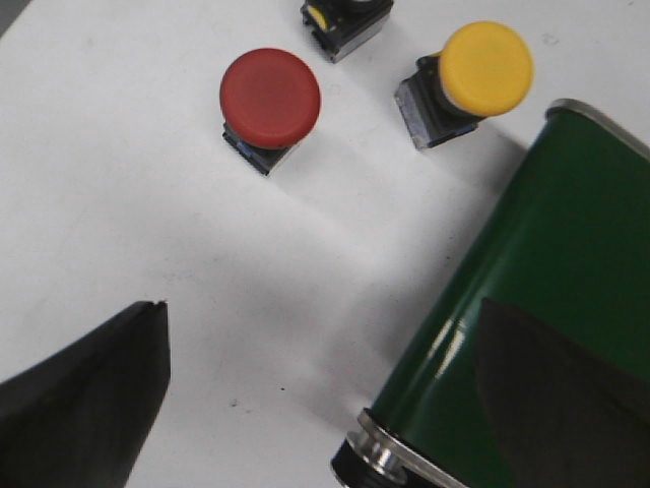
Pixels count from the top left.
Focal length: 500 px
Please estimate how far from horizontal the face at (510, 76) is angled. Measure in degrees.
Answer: About 1 degree.
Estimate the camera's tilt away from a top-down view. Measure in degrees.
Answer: About 7 degrees.
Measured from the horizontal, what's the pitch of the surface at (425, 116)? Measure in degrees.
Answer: About 86 degrees.
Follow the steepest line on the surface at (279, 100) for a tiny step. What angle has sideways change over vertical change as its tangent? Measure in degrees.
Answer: About 87 degrees.
